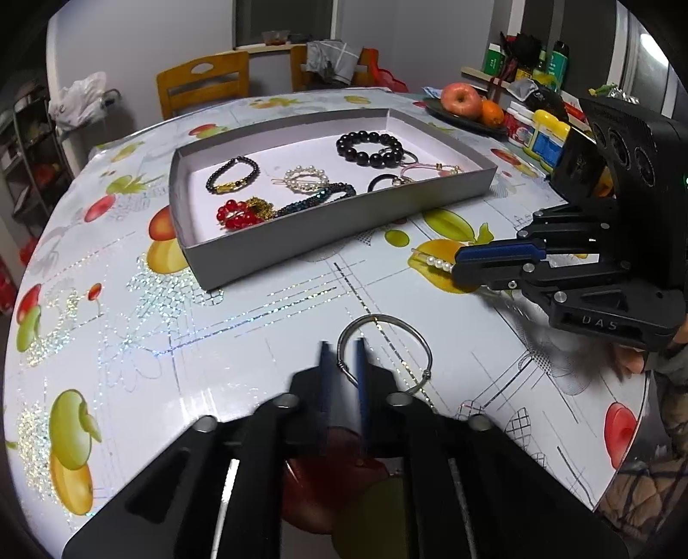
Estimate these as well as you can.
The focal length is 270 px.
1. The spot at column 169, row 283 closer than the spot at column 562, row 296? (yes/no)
no
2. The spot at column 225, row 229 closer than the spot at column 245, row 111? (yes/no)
yes
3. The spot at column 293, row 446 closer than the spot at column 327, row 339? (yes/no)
yes
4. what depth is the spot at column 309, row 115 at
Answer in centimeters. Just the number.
27.7
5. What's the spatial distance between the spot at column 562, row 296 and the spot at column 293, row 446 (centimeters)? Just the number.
12.9
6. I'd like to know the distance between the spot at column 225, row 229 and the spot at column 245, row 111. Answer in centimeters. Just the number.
39.5
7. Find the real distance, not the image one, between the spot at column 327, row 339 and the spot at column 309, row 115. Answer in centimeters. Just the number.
27.7
